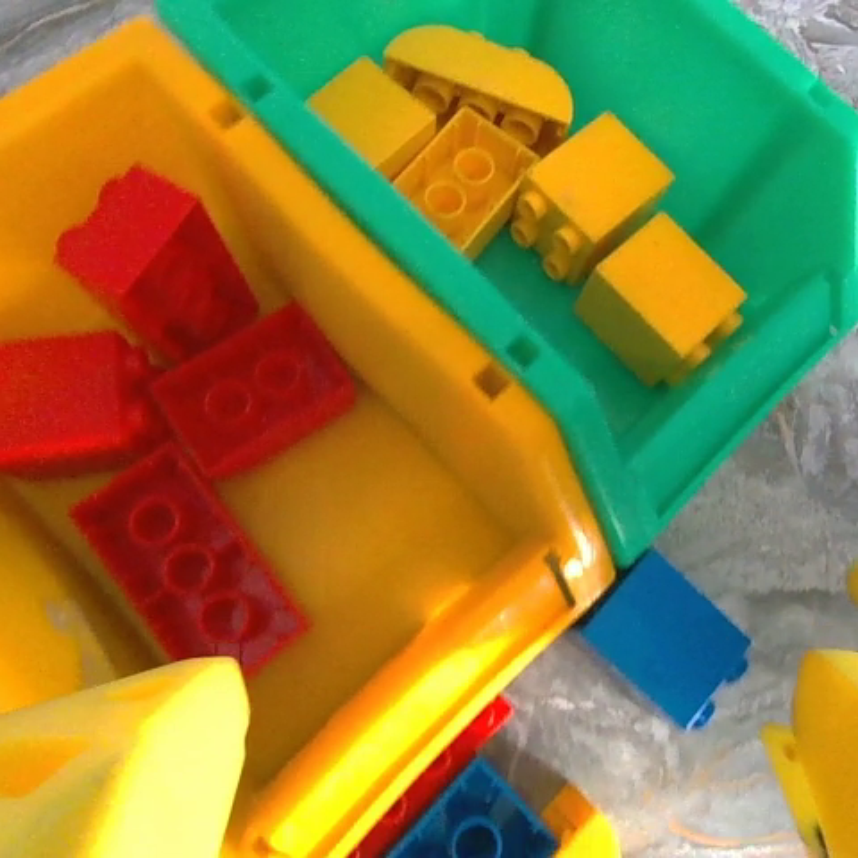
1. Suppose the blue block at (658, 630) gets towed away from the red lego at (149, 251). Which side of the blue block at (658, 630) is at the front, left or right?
right
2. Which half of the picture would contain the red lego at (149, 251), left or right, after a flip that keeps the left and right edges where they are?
left
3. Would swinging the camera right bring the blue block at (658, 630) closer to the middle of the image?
yes
